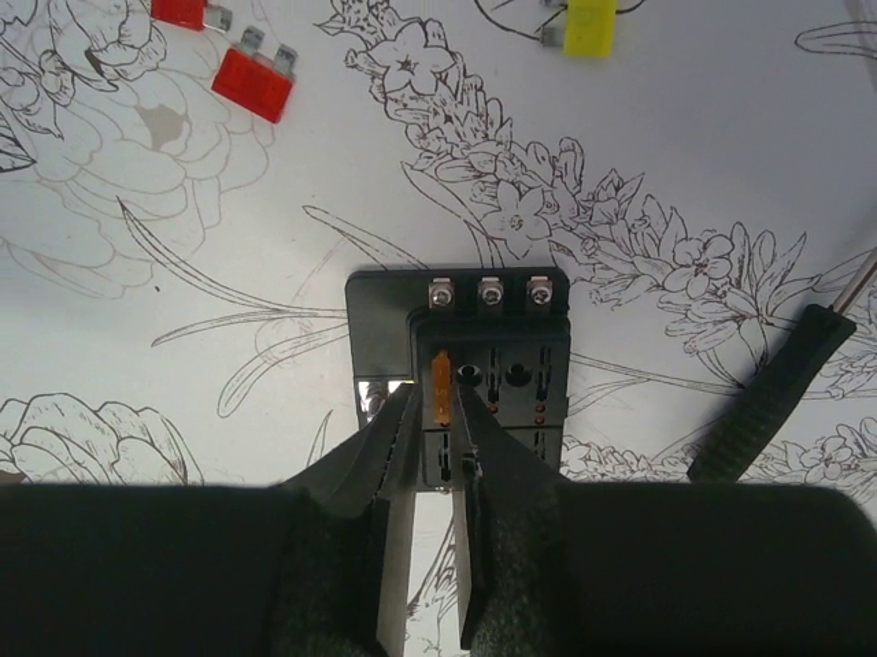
In the direction the gripper is pointing, how far off is the yellow fuse @ (x=589, y=34)? Use cm. Digits only. 7.1
Before grasping the yellow fuse @ (x=589, y=34), should you move the gripper right? Return a boolean. true
